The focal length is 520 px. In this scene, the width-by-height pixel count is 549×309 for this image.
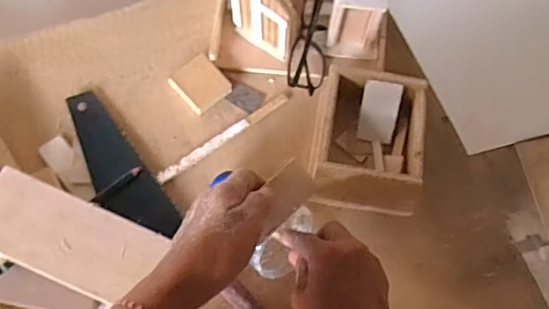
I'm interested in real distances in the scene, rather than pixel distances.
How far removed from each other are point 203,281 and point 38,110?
30.7cm

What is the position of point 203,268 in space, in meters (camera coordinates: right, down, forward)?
(-0.043, 0.068, 0.312)

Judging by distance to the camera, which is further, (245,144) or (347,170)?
(245,144)

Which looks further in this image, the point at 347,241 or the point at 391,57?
the point at 391,57

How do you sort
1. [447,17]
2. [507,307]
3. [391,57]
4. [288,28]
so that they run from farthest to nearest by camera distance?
[447,17] → [391,57] → [288,28] → [507,307]

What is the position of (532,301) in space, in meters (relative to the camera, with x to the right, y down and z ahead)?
(0.217, 0.123, 0.438)

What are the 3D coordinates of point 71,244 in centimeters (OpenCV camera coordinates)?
(-17.0, 7.5, 43.5)

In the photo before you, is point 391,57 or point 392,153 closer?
point 392,153

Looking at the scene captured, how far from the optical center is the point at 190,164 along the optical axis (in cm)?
49.6

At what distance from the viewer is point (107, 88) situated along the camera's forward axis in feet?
1.735

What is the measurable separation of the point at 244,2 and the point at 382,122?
17.8 cm

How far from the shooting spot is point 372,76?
0.476 metres

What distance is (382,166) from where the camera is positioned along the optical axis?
47.1 cm

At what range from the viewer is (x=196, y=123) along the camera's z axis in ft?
1.693

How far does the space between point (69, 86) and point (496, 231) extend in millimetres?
435

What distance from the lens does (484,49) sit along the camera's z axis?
1.456 metres

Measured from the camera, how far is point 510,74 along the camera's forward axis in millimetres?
1419

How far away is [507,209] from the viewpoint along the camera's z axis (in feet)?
4.279

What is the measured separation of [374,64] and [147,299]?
334 mm

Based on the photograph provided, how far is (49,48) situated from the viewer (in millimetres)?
547

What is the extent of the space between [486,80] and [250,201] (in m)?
1.295

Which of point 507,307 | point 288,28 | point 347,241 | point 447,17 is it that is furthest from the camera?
point 447,17
